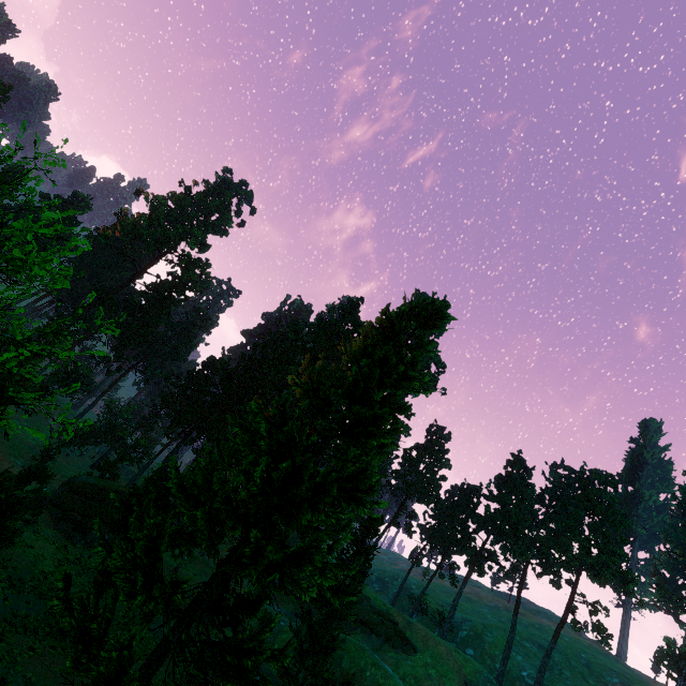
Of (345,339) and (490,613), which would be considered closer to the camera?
(345,339)

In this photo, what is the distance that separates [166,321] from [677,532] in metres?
106

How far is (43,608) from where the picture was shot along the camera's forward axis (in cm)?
1966

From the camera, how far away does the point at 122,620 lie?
23125 millimetres

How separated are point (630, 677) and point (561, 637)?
10699 millimetres

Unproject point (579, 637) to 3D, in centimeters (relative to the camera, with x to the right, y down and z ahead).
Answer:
(4991, 6214, 7244)

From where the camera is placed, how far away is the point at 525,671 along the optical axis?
53.1 meters

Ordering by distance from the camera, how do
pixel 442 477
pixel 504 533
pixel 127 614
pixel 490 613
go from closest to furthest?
pixel 127 614, pixel 504 533, pixel 442 477, pixel 490 613

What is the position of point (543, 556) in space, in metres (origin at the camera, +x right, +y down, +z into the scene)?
(32.43, 34.50, 55.34)

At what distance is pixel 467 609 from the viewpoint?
69562 millimetres

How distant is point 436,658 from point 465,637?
2236cm

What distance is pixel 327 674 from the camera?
27.6 m

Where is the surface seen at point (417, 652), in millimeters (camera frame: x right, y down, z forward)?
(8986, 37302, 41375)

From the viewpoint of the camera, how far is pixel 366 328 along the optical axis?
595 inches

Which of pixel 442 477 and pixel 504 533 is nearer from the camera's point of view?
pixel 504 533

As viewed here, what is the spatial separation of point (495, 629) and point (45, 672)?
71.5 meters

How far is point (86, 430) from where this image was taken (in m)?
40.1

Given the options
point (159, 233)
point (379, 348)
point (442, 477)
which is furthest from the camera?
point (442, 477)

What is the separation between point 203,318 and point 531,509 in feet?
222

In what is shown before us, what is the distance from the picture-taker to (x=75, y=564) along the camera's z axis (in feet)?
83.5

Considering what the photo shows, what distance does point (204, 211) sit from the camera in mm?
64938

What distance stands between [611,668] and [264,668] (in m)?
67.9

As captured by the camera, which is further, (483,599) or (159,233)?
(483,599)
